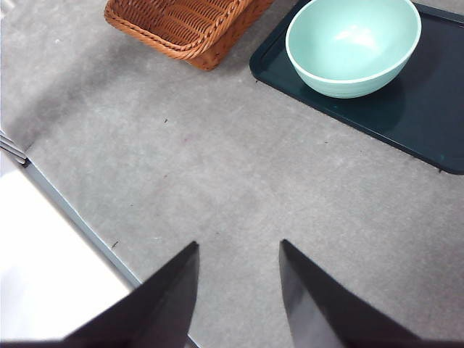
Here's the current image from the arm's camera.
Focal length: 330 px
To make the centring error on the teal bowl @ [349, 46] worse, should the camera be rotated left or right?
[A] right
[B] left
B
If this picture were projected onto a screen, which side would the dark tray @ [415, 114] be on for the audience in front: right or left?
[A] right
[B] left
A
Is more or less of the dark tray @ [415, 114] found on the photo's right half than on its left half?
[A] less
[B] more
B
